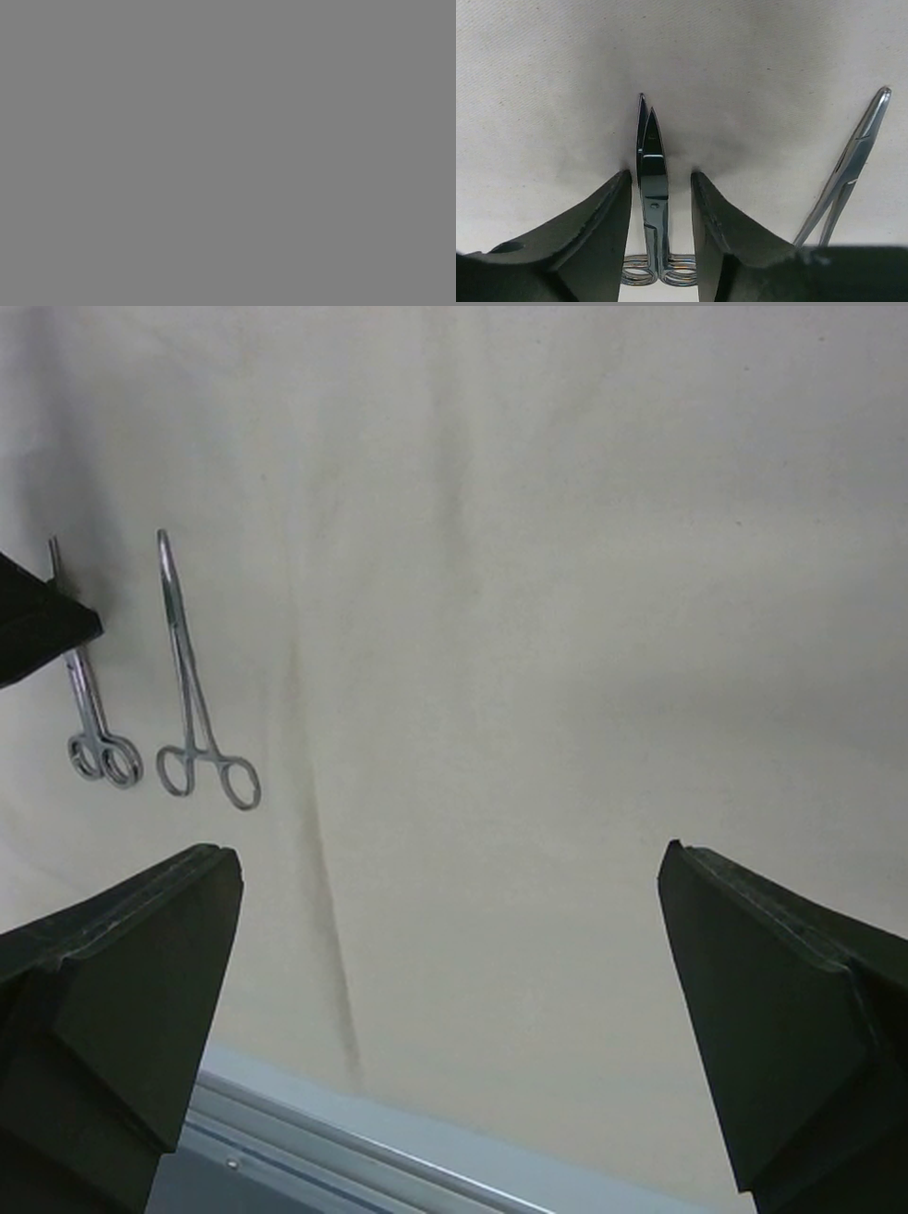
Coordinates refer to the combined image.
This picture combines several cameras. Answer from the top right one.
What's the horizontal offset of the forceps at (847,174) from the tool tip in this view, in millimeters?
75 mm right, roughly.

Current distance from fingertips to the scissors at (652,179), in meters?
roughly 0.014 m

